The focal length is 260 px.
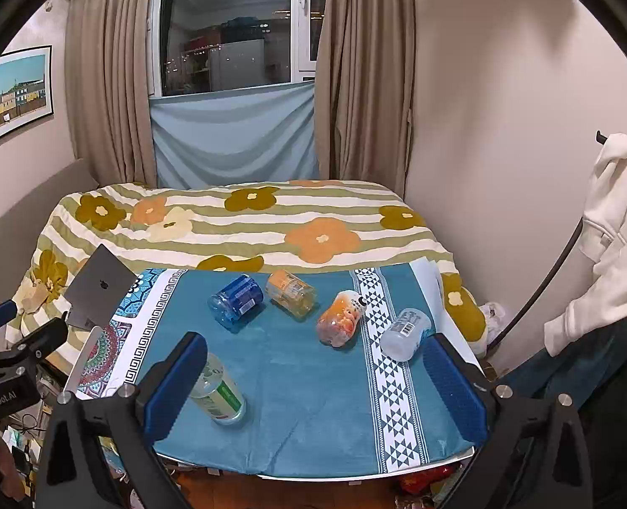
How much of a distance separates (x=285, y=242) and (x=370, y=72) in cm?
108.4

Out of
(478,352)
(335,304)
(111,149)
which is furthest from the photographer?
(111,149)

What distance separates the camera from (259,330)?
1.417 feet

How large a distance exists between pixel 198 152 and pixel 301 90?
0.76 metres

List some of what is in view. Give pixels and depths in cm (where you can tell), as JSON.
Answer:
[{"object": "white hoodie", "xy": [615, 236]}, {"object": "blue cup", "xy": [236, 297], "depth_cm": 41.9}, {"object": "yellow cup", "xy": [292, 293], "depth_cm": 43.4}, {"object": "frosted white cup", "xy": [407, 334], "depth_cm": 35.6}, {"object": "orange cup", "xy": [340, 318], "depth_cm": 38.6}]

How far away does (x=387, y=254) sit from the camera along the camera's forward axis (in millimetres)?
879

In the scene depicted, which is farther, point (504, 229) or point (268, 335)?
point (504, 229)

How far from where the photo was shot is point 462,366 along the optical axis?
0.260 feet

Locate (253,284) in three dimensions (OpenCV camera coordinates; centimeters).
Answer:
(-10.6, 5.2, 44.5)

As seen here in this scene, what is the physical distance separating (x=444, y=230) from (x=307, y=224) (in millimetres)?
655

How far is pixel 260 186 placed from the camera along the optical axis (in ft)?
4.31

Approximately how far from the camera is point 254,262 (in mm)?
860

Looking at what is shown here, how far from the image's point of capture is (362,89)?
1.25 metres

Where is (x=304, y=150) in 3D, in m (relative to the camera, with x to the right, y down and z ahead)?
(-0.055, -0.669, 1.579)

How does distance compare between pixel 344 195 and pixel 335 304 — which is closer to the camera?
pixel 335 304

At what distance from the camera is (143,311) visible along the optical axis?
1.476ft

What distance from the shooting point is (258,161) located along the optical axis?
158.5cm

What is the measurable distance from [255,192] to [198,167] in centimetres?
61.8
